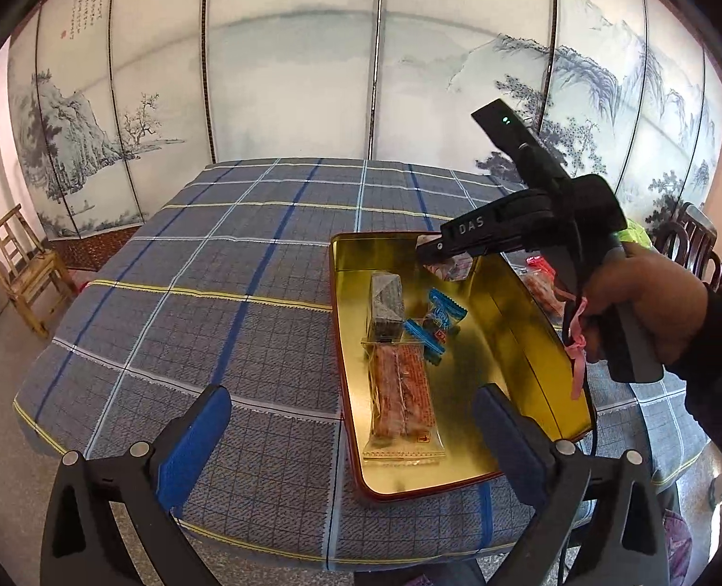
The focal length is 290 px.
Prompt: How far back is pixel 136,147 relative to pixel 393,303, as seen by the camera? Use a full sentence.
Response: In this image, pixel 136,147 is behind pixel 393,303 by roughly 51.7 cm.

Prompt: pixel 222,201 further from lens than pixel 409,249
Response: yep

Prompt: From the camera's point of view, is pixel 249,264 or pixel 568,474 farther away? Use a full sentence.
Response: In this photo, of pixel 568,474 and pixel 249,264, the more distant one is pixel 249,264.

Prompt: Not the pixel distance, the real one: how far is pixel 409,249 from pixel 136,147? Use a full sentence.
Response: distance from pixel 409,249 to pixel 136,147 is roughly 112.5 cm

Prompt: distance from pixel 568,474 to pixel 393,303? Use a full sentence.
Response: The estimated distance from pixel 393,303 to pixel 568,474 is 18.9 cm.

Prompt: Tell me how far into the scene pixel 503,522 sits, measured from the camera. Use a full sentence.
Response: Pixel 503,522 has a depth from the camera of 13.3 cm.

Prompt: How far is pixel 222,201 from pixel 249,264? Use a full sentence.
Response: A string stretched from pixel 222,201 to pixel 249,264 would measure 21.5 cm.

